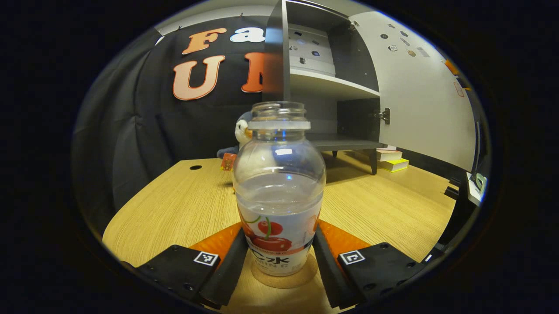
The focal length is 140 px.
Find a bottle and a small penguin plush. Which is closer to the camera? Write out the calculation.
Bottle: at (278, 167), depth ≈ 8.0 cm
Small penguin plush: at (243, 133), depth ≈ 31.7 cm
Compare the depths: 8.0 < 31.7
Closer: bottle
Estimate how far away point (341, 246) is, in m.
0.079
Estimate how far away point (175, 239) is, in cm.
15.4
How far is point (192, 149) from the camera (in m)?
0.652
